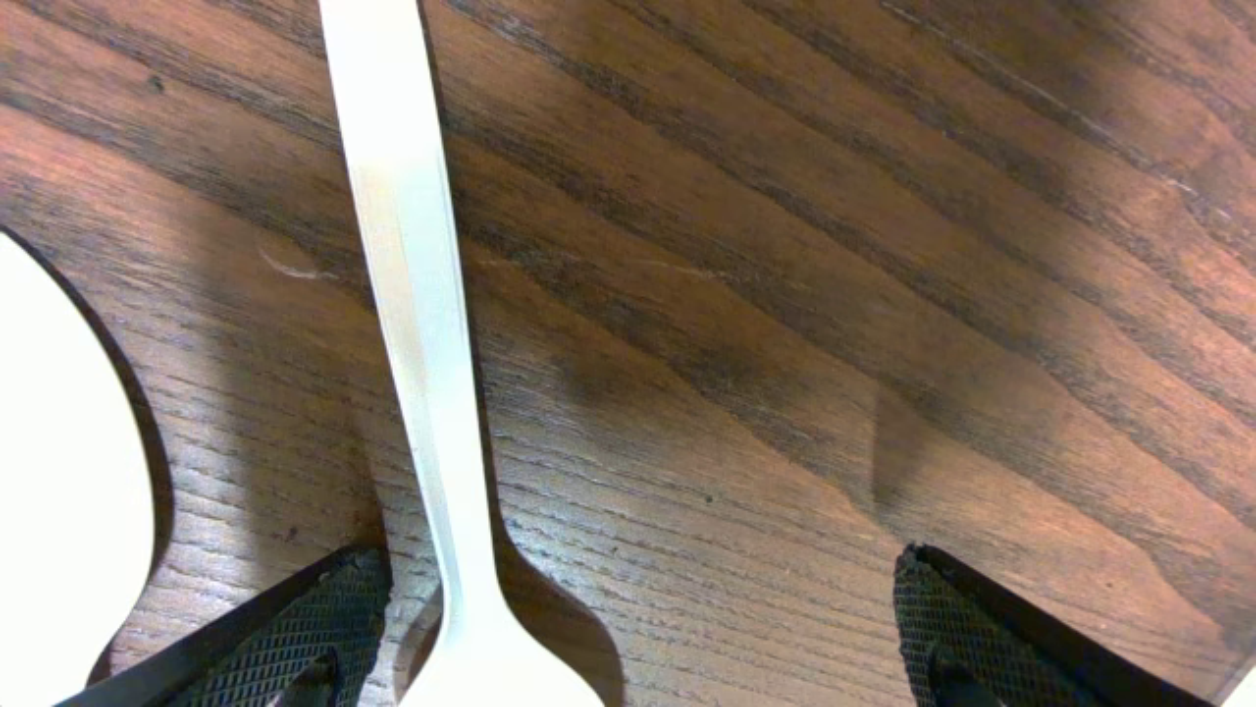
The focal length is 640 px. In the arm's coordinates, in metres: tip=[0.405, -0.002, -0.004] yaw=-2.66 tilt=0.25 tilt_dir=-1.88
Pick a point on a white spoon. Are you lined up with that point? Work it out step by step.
White spoon: at (75, 489)
Going straight down, the gripper lands at: (618, 550)
Gap right in the picture ≈ -0.073 m
Gap up in the picture ≈ 0.018 m
Picture right, in the arm's axes = (cos(yaw), sin(yaw)) = (cos(-2.66), sin(-2.66)) = (-0.886, -0.463)
Picture up, in the arm's axes = (-sin(yaw), cos(yaw)) = (0.463, -0.886)
Move = gap right × picture right + gap up × picture up = -0.073 × (-0.886, -0.463) + 0.018 × (0.463, -0.886) = (0.073, 0.018) m
Goal = tip + move = (0.405, -0.002) + (0.073, 0.018) = (0.478, 0.016) m
Distance to move = √(0.073² + 0.018²) = 0.075 m
Lined up (within 0.02 m)? 0.075 ≥ 0.02, so no
